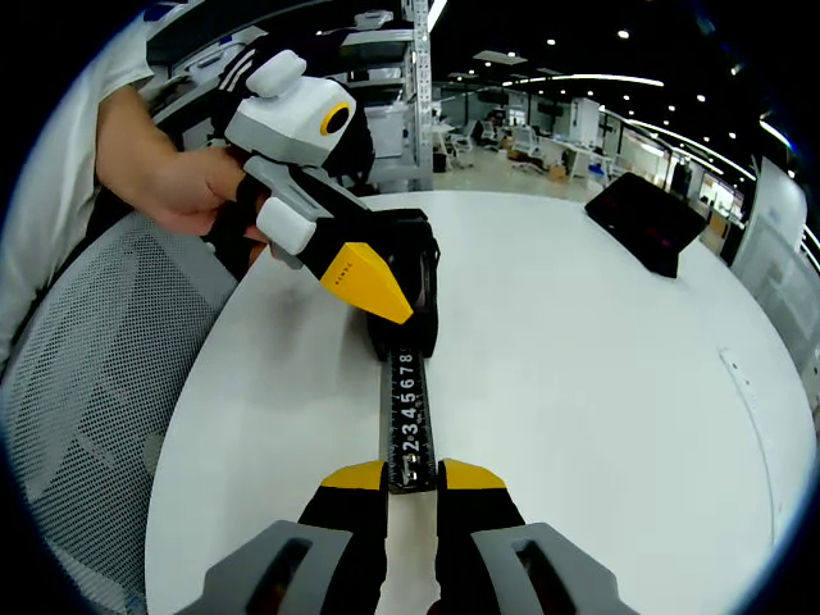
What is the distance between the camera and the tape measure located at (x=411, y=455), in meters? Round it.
0.11 meters.

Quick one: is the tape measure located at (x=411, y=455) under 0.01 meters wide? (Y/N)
N.

